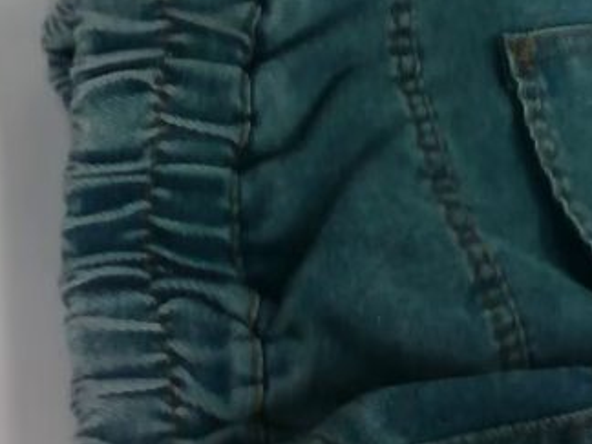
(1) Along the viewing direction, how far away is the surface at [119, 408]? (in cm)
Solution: 21.0 centimeters.
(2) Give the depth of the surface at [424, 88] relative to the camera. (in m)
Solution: 0.270 meters.
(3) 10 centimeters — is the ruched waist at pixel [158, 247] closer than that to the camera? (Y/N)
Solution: N.
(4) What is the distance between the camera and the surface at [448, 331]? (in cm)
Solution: 24.4 centimeters.
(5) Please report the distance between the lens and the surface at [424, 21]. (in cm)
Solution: 27.4 centimeters.
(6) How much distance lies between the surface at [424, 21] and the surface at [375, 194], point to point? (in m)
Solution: 0.053 meters.
